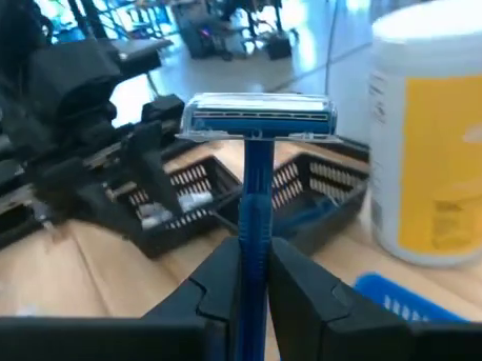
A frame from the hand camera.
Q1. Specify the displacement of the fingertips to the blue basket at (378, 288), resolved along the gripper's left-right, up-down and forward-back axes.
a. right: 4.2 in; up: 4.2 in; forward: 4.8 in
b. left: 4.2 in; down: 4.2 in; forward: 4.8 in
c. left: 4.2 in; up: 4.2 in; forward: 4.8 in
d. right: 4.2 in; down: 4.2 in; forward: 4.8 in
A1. d.

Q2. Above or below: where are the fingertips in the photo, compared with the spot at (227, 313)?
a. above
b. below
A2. a.

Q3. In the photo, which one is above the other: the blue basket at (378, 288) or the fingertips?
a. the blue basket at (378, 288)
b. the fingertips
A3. b.

